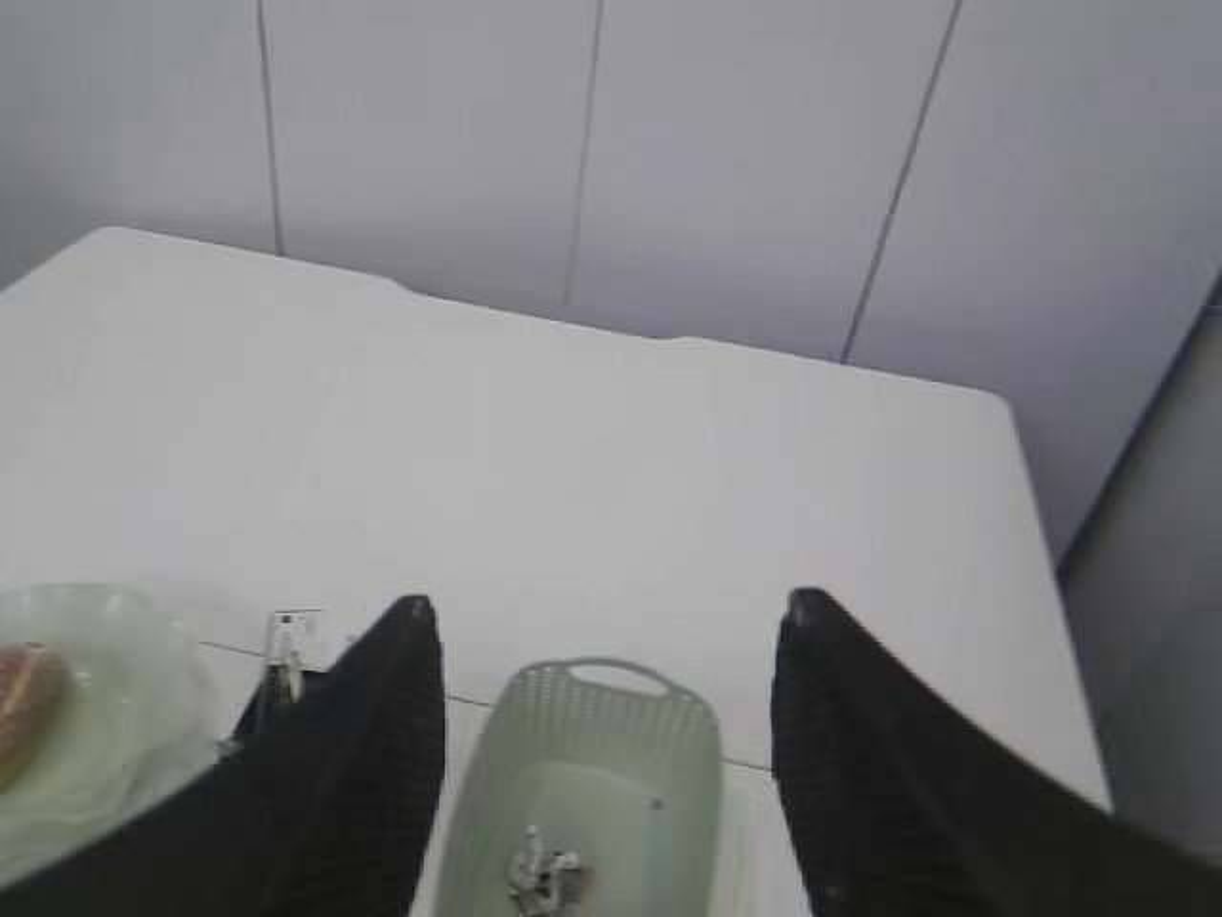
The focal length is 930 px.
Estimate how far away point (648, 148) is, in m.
1.140
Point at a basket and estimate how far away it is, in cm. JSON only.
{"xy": [583, 791], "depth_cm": 67.7}
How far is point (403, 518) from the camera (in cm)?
89.6
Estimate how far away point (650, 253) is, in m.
1.218
